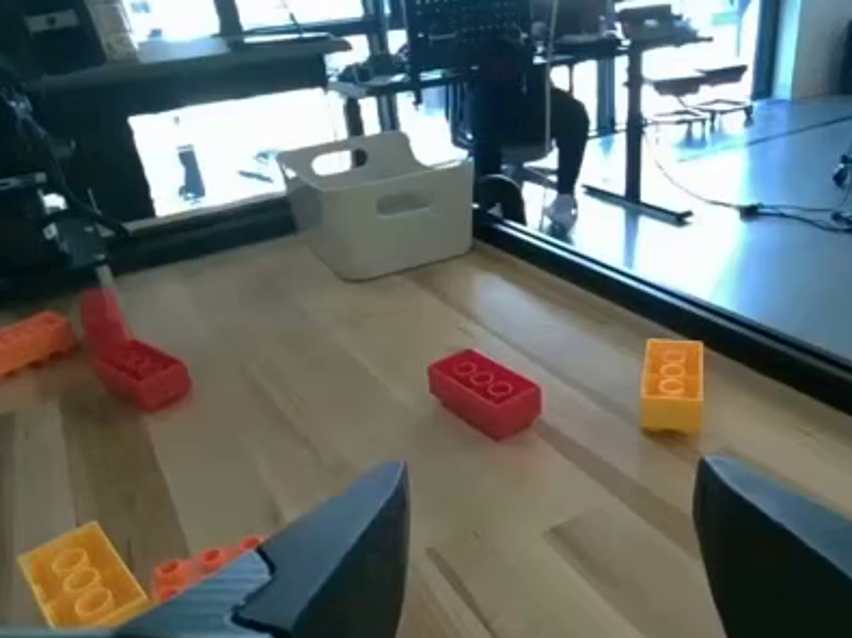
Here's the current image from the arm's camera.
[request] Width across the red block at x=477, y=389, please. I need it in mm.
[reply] Maybe 36 mm.
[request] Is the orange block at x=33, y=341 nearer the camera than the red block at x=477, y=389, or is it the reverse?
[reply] The red block sits closer.
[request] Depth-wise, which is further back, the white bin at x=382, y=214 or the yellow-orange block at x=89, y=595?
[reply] Probably the white bin.
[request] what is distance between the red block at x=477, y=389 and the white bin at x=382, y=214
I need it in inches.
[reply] I get 9.7 in.
